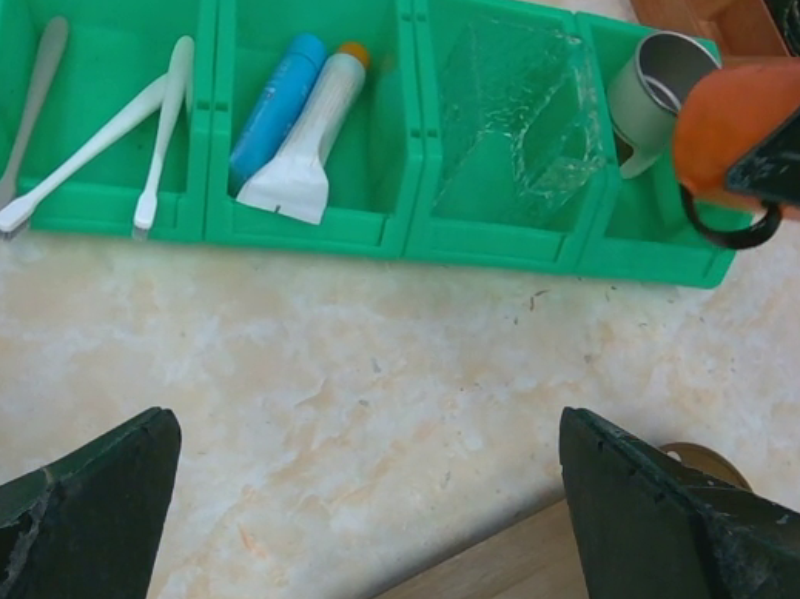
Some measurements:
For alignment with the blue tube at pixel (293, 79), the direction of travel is left.
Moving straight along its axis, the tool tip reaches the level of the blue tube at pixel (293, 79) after 33.1 cm.
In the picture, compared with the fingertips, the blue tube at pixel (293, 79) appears higher.
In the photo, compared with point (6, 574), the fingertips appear higher.
